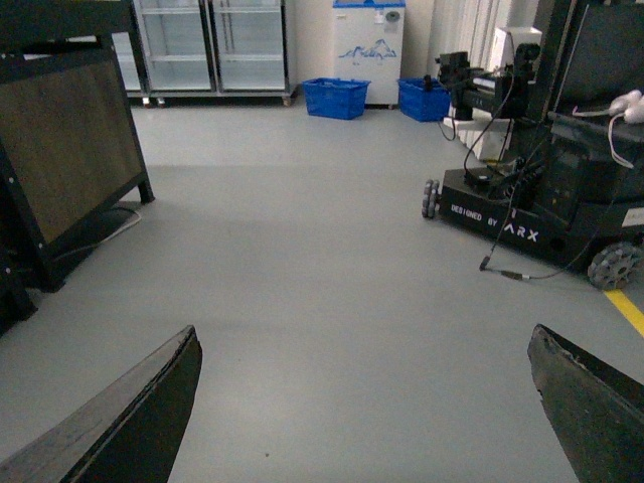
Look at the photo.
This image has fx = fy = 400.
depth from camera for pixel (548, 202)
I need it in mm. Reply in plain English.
Pixel (548, 202) is at a depth of 1186 millimeters.
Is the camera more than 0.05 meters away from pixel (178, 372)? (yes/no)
Yes
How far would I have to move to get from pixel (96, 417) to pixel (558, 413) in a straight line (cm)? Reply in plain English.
The 3D distance between pixel (96, 417) and pixel (558, 413) comes to 9.4 centimeters.
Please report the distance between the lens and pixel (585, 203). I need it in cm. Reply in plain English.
From where the picture was taken, pixel (585, 203) is about 107.5 centimeters away.
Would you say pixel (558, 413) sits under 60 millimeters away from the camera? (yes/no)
No
